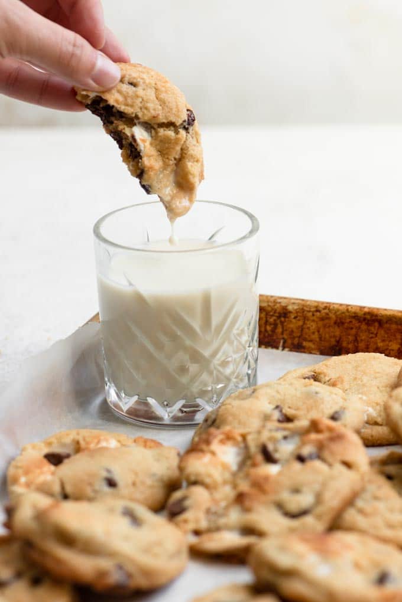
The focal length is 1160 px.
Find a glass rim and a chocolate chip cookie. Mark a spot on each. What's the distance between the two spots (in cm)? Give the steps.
Glass rim: pixel (142, 249), depth ≈ 55.5 cm
Chocolate chip cookie: pixel (266, 483), depth ≈ 47.8 cm
Gap in the image plane ≈ 11.4 cm
Depth gap = 55.5 - 47.8 = 7.7 cm
Straight-line distance = sqrt(gap in the image plane^2 + depth gap^2) = sqrt(11.4^2 + 7.7^2) = 13.8 cm
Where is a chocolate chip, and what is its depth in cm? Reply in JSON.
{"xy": [294, 512], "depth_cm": 46.6}
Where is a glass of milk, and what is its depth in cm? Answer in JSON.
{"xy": [177, 308], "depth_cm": 56.4}
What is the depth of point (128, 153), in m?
0.56
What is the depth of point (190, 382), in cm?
58.1
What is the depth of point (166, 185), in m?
0.57
